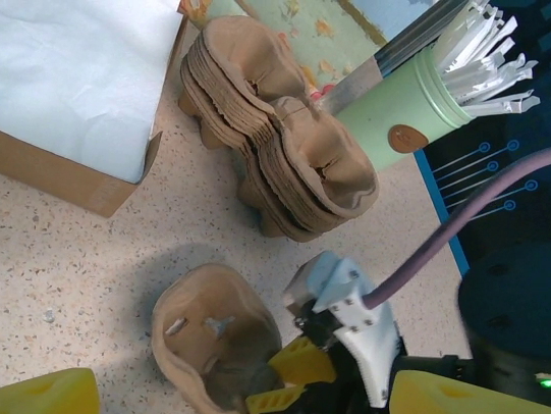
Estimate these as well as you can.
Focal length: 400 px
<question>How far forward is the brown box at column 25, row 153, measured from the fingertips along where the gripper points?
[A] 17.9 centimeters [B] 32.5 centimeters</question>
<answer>[A]</answer>
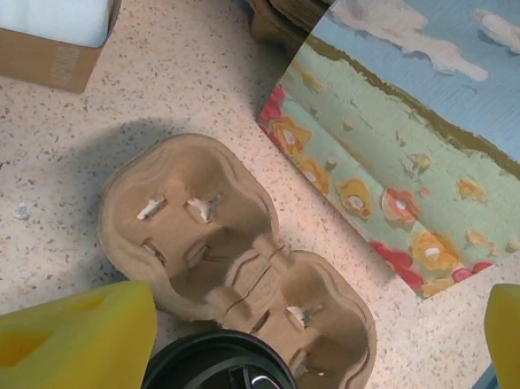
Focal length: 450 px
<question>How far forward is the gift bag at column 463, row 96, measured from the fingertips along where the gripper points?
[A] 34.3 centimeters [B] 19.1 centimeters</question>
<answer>[B]</answer>
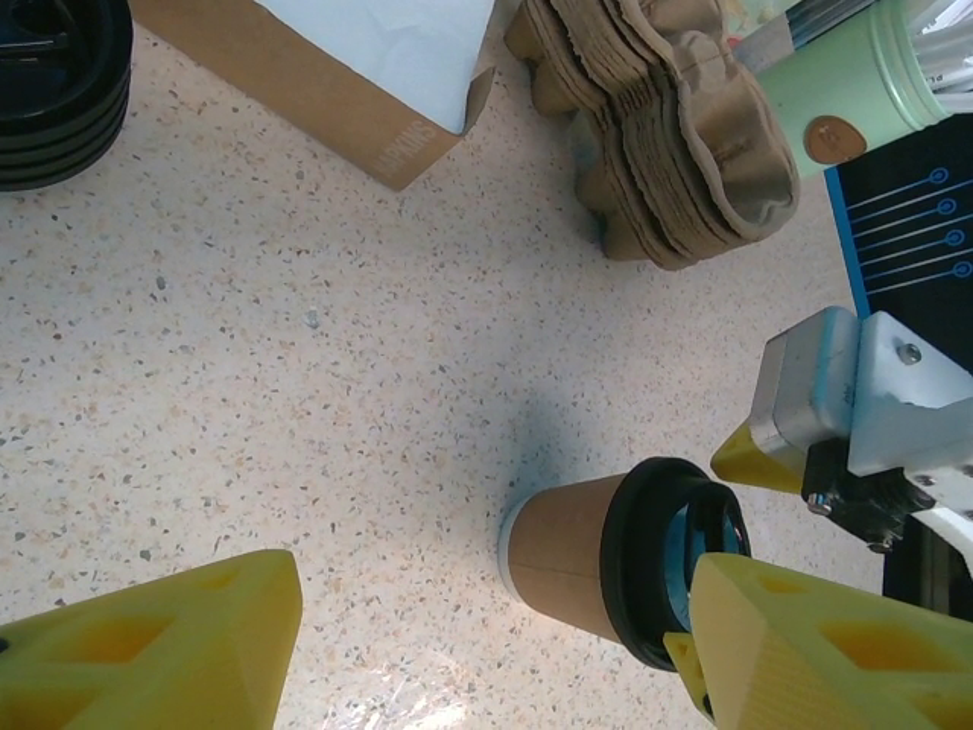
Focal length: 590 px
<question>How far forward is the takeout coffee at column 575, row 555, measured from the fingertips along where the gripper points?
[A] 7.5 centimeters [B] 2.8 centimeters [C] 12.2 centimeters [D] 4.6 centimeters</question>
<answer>[C]</answer>
